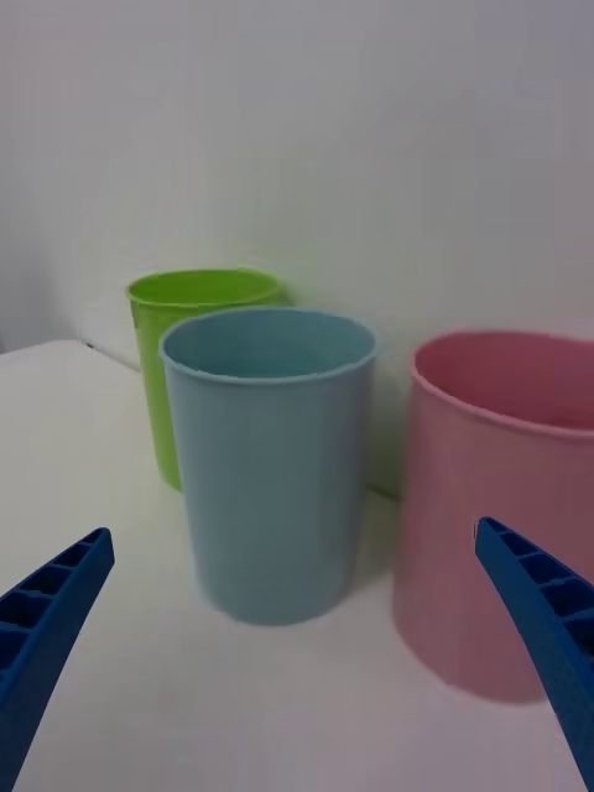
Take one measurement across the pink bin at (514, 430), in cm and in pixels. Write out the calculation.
Real span ≈ 26.1 cm
Edges: (485, 695), (514, 333)
Span in the image = sqrt((514 - 485)^2 + (695 - 333)^2) = 363 px
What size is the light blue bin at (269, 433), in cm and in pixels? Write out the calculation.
Real span ≈ 26.4 cm
Edges: (267, 308), (267, 623)
Span in the image = 623 - 308 = 315 px
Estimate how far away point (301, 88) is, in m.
0.447
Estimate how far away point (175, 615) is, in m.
0.401
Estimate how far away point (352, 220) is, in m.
0.459
